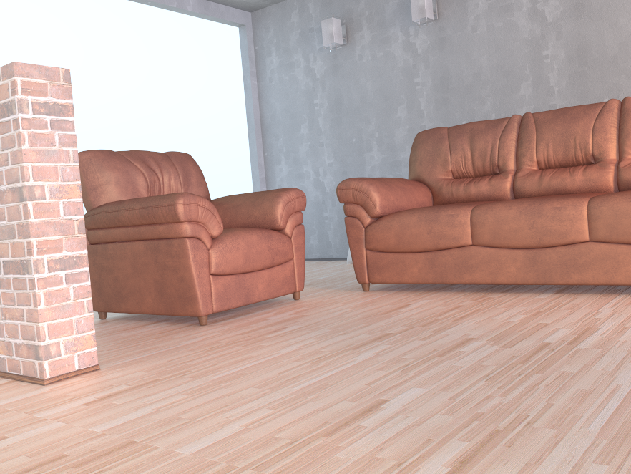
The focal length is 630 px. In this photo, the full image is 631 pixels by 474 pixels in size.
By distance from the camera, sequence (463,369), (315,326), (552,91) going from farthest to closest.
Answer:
(552,91)
(315,326)
(463,369)

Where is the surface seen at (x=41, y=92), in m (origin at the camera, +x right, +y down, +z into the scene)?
(-0.92, -0.48, 2.12)

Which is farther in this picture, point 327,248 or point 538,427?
point 327,248

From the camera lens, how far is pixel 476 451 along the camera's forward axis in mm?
1254

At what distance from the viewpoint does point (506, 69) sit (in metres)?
4.74

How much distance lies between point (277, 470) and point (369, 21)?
15.7ft

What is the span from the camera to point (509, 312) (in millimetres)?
2641

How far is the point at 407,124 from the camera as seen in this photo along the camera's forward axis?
529 cm

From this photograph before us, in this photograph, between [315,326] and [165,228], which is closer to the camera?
[315,326]

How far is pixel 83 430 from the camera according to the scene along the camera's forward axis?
160 centimetres

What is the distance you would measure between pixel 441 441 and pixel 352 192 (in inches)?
92.8

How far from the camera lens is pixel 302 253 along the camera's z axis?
11.6 ft

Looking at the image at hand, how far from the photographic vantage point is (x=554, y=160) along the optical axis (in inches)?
141

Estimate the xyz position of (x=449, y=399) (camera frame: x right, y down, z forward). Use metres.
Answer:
(0.33, 0.40, 1.58)

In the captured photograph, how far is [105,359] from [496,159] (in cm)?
250

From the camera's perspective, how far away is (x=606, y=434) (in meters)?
1.28

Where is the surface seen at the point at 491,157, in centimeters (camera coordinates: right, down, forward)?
(106, -48, 380)

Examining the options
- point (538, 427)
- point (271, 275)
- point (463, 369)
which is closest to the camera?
point (538, 427)

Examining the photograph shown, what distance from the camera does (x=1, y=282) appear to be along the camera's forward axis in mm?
2219

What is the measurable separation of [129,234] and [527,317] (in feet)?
6.11

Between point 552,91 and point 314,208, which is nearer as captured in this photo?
point 552,91

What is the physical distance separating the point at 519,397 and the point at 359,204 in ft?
6.91

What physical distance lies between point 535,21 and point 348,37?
165 centimetres
